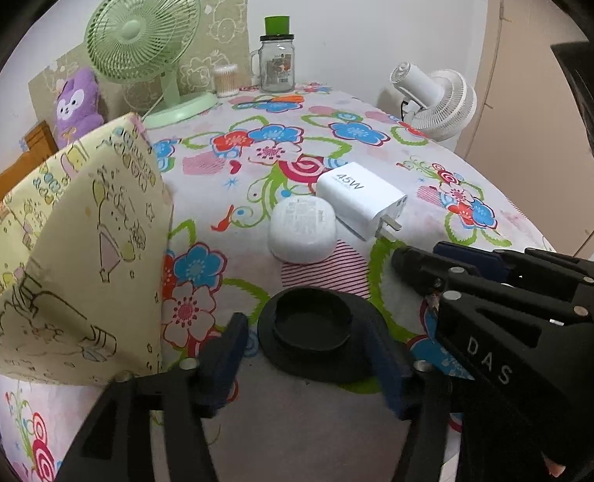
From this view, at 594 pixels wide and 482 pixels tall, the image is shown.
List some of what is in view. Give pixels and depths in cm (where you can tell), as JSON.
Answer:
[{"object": "yellow cartoon-printed box", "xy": [80, 256]}, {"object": "raised ring", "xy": [317, 334]}, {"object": "flowered tablecloth", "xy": [437, 171], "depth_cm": 23.7}, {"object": "white pebble-shaped earbud case", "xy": [301, 233], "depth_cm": 14.6}]

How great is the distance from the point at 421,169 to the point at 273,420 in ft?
0.88

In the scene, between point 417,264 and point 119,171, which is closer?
point 119,171

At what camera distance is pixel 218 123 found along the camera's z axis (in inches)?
13.08

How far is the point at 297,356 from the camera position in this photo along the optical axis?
10.8 centimetres

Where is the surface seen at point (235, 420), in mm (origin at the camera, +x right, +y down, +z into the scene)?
(-32, 89, 91)

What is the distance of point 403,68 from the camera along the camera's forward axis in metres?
0.52

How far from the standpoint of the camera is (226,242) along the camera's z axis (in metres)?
0.17

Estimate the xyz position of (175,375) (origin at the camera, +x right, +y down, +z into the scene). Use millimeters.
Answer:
(-40, 42, 61)

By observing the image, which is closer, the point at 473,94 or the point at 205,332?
the point at 205,332

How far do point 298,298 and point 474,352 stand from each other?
88 millimetres

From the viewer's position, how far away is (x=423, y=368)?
0.06 m

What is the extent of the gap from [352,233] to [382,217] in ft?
0.08

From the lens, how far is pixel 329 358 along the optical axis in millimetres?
105

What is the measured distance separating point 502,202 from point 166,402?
341mm

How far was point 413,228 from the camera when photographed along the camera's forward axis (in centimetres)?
17.5

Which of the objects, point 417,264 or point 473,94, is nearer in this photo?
point 417,264

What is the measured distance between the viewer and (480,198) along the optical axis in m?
0.21
